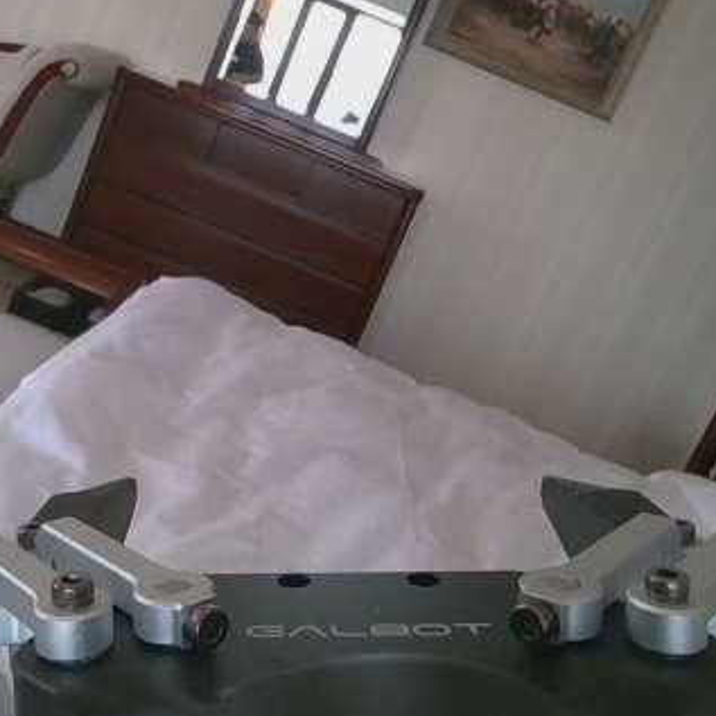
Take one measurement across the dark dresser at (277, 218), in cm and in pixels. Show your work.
Real size ~ 111.0 cm
Opposite edges: (94, 153), (392, 259)
Apparent size = sqrt((392 - 94)**2 + (259 - 153)**2) = 316 px
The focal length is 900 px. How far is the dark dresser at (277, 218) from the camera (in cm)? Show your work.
Distance = focal length * real size / apparent size = 900 * 111.0 / 316 = 316.1 cm
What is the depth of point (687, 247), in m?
3.555
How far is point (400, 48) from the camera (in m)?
3.413
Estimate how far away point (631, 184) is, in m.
3.516
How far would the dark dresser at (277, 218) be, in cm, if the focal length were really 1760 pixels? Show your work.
Distance = focal length * real size / apparent size = 1760 * 111.0 / 316 = 618.2 cm
